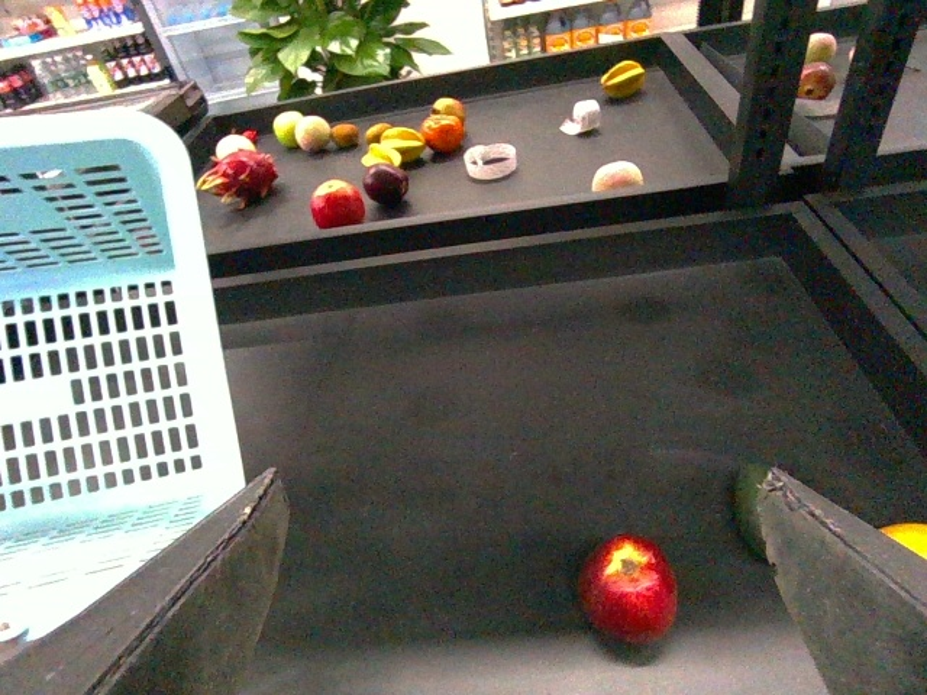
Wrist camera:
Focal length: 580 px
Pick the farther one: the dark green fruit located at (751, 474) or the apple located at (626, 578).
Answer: the dark green fruit
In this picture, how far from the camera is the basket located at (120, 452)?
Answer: 47.9 cm
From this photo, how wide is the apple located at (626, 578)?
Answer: 7.3 cm
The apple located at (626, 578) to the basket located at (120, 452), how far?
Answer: 42.1 cm
